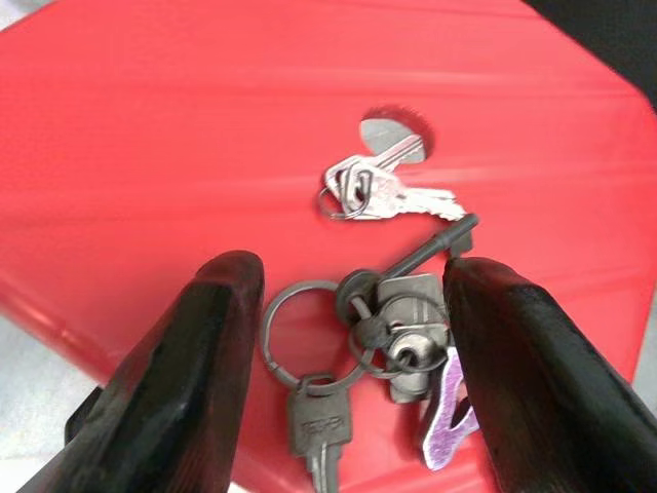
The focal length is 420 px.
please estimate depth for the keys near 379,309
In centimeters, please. 12.8cm
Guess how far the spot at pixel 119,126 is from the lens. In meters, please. 0.137m
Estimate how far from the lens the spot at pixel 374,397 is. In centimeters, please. 12.8cm
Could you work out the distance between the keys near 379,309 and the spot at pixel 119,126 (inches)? 4.1in
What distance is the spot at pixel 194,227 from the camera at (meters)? 0.132m
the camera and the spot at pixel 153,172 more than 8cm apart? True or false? true
